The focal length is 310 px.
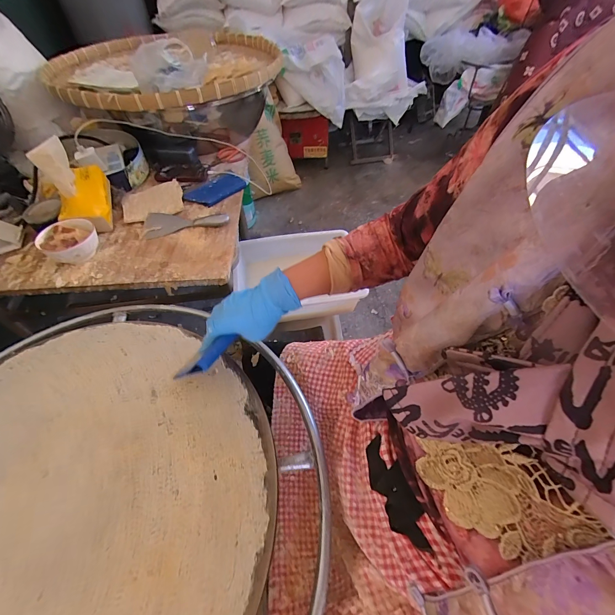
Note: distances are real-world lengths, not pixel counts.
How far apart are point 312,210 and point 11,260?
4.309ft

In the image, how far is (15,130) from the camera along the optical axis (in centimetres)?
97.0

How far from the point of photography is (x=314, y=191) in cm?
184.7

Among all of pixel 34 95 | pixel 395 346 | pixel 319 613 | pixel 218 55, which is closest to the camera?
pixel 395 346

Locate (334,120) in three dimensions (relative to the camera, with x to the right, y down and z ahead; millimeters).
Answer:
(146, -1019, 1672)

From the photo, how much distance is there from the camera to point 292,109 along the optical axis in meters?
1.67

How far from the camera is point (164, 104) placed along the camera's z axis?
2.762 feet

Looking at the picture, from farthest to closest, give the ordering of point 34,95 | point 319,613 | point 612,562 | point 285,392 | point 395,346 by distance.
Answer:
point 34,95, point 285,392, point 319,613, point 395,346, point 612,562

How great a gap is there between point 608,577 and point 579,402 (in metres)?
0.09

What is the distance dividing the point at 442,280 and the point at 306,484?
476 millimetres

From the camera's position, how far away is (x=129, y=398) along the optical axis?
48.9 cm

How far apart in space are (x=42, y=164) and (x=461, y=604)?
3.173 feet

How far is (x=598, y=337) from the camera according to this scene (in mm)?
134

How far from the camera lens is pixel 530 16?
1.40 m

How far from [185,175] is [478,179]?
37.50 inches

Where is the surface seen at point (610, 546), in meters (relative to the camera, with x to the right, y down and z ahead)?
(0.146, 0.115, 0.147)

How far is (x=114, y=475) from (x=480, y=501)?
444 millimetres

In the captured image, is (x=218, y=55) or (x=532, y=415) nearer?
(x=532, y=415)

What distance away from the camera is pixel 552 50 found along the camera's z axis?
3.833 feet

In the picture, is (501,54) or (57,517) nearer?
(57,517)

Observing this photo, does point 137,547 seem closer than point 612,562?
No

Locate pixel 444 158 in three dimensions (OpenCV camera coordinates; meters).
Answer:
(0.919, -0.997, 2.054)

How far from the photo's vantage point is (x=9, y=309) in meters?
0.91
